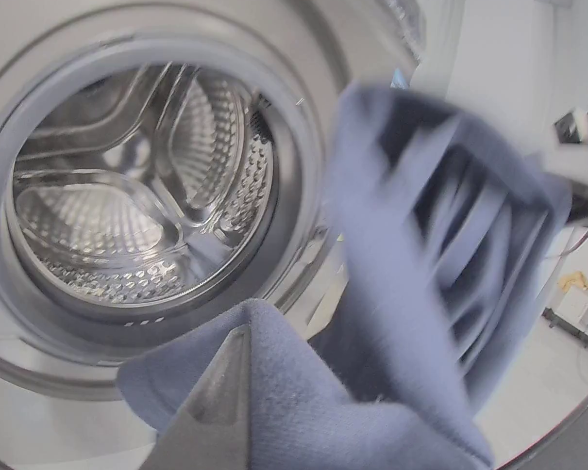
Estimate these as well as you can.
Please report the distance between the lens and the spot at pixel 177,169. ~449 millimetres
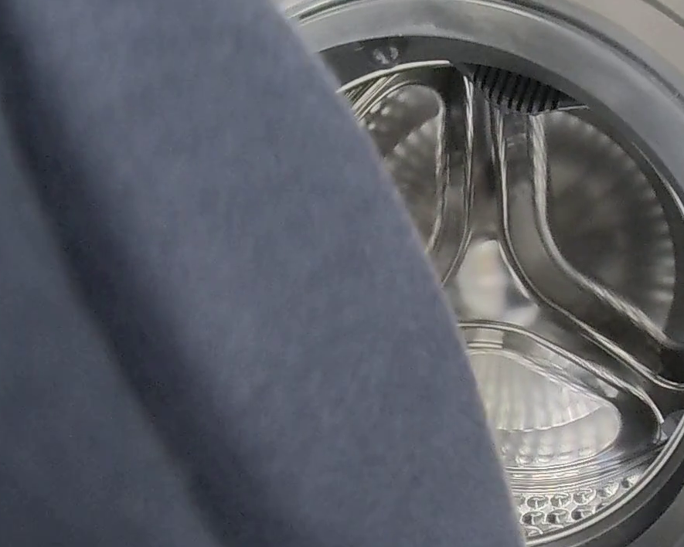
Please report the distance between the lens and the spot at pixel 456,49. ~126 millimetres
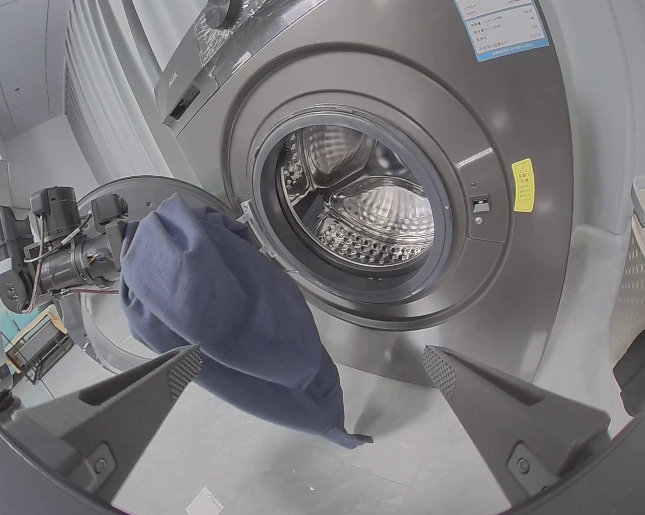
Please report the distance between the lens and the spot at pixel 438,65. ~161 millimetres
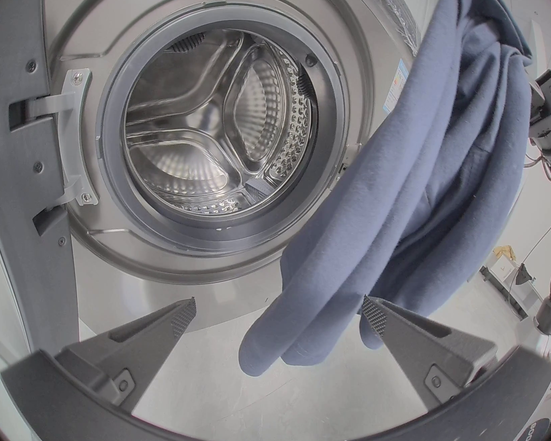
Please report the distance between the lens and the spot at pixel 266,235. ~305 millimetres
